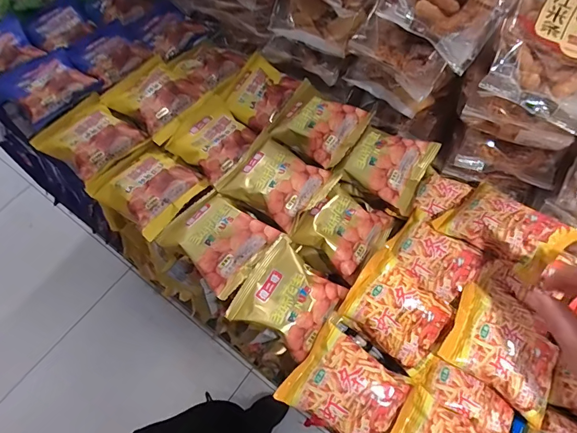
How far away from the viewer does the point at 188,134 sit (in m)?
0.412

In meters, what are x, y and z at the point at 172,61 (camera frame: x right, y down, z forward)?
(-0.135, -0.182, 0.463)

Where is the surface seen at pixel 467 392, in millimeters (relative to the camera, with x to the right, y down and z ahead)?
(147, 145, 325)

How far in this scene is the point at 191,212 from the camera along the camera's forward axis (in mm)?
381

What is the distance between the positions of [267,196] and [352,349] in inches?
6.15

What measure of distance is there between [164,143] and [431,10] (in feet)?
0.911

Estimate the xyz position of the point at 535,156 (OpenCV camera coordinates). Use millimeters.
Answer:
(230, -56, 367)

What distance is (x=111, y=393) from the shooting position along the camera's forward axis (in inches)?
55.20

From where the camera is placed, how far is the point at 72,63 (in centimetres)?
44.6

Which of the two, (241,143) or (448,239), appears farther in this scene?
(241,143)

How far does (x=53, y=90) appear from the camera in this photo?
0.412 meters

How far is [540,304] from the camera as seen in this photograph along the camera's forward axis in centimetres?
28.3

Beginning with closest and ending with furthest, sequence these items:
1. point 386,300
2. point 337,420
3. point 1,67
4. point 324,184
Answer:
point 337,420 → point 386,300 → point 324,184 → point 1,67

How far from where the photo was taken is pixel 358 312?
33.8 centimetres

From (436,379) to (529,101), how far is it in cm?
23.4

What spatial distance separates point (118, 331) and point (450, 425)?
134.6 centimetres

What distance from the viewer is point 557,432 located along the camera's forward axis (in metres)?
0.314

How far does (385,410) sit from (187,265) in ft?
0.733

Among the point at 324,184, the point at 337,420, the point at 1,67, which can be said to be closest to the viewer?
the point at 337,420

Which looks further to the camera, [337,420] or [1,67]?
[1,67]

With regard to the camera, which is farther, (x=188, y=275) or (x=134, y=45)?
(x=134, y=45)

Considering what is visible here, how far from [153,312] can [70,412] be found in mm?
415

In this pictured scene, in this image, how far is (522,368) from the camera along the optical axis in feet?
1.033
